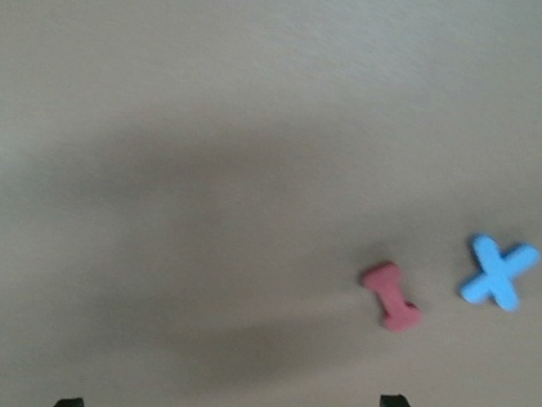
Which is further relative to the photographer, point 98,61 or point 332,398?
point 332,398

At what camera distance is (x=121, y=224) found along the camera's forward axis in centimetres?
23.3

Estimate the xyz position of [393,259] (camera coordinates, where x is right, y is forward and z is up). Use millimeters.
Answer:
(57, 232, -26)

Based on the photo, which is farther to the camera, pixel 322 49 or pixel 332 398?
pixel 332 398

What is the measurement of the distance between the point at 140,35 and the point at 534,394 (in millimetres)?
253

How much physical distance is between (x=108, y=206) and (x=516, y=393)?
8.63 inches

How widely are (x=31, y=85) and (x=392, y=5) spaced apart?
0.160m

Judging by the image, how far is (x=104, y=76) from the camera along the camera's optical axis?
220 millimetres

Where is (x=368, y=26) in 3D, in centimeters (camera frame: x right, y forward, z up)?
(4.1, 21.2, 7.4)

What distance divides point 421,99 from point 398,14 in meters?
0.037

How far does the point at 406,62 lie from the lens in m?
0.214

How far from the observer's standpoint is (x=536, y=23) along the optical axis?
20.9 centimetres

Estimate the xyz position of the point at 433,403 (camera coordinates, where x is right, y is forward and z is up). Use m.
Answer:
(0.082, 0.247, -0.101)

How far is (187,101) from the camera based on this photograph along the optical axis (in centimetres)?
22.0

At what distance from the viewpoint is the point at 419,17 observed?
0.690ft

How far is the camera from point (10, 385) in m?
0.254

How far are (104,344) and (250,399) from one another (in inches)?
3.10

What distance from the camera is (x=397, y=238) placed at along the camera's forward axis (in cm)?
23.0

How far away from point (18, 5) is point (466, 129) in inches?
7.91

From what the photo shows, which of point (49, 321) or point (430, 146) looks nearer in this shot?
point (430, 146)

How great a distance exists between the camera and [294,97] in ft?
0.717
